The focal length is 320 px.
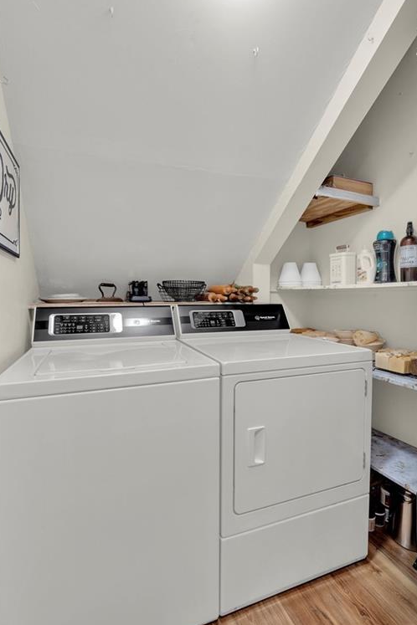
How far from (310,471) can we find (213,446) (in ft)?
1.66

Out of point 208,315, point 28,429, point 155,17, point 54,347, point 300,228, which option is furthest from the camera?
point 300,228

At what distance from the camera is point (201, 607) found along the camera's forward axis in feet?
4.24

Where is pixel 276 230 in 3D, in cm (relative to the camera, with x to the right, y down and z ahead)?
(47, -56, 221)

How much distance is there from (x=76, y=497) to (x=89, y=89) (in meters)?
1.61

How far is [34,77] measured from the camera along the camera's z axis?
1.31 m

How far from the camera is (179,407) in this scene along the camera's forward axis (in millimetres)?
1211

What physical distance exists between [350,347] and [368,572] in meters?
1.09

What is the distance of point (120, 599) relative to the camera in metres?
1.17

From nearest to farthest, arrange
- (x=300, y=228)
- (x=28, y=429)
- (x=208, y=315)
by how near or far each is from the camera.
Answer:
(x=28, y=429)
(x=208, y=315)
(x=300, y=228)

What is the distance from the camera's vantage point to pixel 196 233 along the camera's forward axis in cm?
220

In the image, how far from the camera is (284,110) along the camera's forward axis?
66.2 inches

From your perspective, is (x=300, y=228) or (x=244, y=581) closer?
(x=244, y=581)

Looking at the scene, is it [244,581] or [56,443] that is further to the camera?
[244,581]

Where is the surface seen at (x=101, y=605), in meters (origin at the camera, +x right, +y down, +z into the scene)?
(-0.38, 1.04, 1.14)

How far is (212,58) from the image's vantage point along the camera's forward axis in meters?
1.42

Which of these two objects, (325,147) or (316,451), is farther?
(325,147)

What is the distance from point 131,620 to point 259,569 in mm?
543

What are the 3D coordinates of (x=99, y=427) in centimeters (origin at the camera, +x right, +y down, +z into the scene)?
(-37, 39, 110)

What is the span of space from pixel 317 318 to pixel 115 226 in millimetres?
1884

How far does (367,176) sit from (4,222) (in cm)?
229

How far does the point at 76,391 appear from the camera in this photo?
1075 millimetres

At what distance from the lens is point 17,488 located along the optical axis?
1.01 meters
